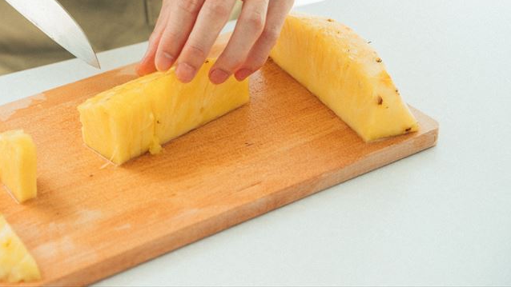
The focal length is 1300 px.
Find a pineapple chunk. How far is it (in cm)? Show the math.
Position in the image: (155, 112)
Endpoints: (82, 133), (248, 83)
Apparent span = sqrt((248 - 82)**2 + (133 - 83)**2) = 173 px
Actual span ~ 14.3 cm
Distance from the camera = focal length * actual span / apparent span = 1300 * 14.3 / 173 = 107.5 cm
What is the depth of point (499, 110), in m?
1.15
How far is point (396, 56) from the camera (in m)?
1.24
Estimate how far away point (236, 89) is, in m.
1.12
